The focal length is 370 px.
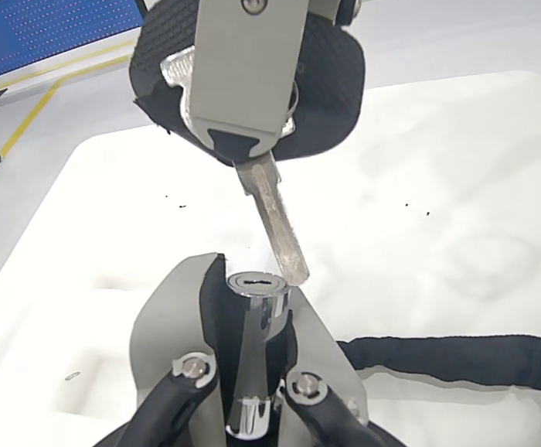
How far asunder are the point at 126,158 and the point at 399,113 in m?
0.331

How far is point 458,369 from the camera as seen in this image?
20.5 centimetres

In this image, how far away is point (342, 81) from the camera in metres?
0.101

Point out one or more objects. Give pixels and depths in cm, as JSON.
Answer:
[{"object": "silver key", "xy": [277, 227], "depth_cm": 10.9}, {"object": "keyhole", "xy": [256, 281], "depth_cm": 11.7}, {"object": "chrome lock cylinder", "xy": [253, 349], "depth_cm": 10.7}]

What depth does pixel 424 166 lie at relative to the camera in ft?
1.213

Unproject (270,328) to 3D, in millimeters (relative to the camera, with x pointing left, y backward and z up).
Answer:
(0, -107, -31)

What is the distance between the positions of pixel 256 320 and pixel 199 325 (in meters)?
0.018

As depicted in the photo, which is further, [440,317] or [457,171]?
[457,171]

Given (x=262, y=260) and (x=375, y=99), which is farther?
(x=375, y=99)

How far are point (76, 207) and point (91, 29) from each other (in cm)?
300.2

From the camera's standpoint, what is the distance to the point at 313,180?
0.385 meters

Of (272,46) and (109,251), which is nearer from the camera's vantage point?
(272,46)

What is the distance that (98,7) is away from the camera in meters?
2.755

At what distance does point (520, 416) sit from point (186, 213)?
316mm

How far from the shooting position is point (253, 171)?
0.097 meters

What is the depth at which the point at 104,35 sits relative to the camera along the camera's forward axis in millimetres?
2899

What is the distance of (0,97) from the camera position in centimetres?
309.5

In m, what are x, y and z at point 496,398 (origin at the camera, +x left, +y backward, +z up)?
(-0.132, -0.201, -0.100)
